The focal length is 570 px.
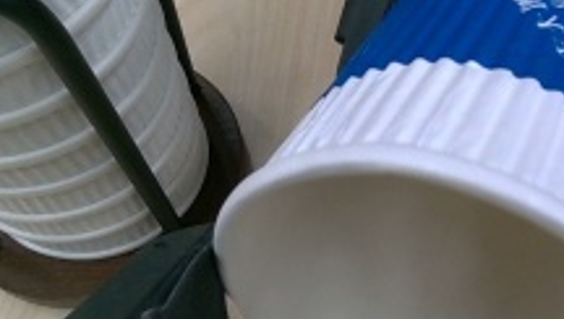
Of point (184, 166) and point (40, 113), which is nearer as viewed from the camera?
point (40, 113)

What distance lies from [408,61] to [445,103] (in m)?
0.012

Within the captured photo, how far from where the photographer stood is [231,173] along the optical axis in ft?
0.732

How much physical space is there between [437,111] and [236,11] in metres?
0.230

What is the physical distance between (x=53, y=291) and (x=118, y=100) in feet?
0.271

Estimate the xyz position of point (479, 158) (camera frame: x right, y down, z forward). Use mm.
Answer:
(21, 0, 59)

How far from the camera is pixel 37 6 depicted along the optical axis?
116mm

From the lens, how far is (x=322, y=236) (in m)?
0.093

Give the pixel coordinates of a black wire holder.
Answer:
(24,3)

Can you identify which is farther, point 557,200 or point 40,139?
point 40,139

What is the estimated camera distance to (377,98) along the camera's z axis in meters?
0.072

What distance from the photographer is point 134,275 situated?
0.261 feet

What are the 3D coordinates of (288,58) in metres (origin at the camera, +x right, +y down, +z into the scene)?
(0.004, -0.045, 0.266)

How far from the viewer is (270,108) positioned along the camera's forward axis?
251 mm

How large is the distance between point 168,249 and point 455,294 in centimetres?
4.9

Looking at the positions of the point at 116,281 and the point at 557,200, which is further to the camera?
the point at 116,281

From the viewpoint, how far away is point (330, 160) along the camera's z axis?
0.217ft

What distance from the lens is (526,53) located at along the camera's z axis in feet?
0.239
